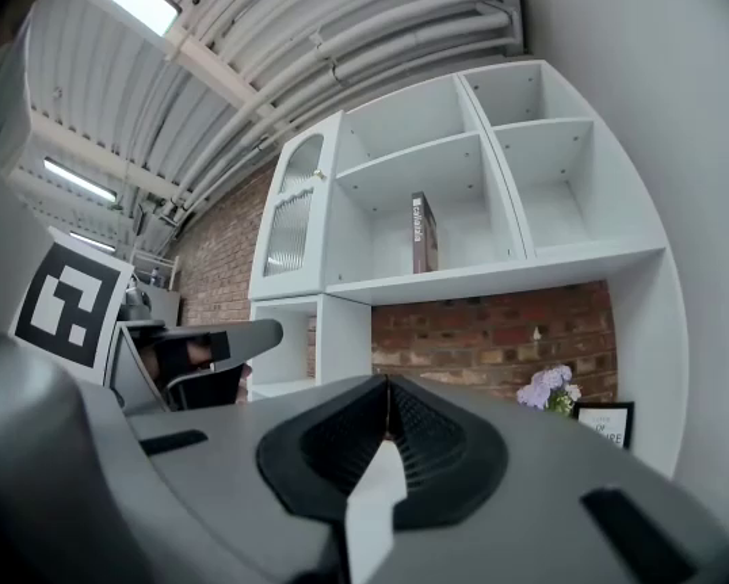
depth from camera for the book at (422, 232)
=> 44.4 centimeters, roughly.
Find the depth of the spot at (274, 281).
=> Close to 52.8 centimeters.
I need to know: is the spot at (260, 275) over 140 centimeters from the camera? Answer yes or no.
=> no
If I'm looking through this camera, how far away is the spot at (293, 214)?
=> Looks like 55.9 centimeters.
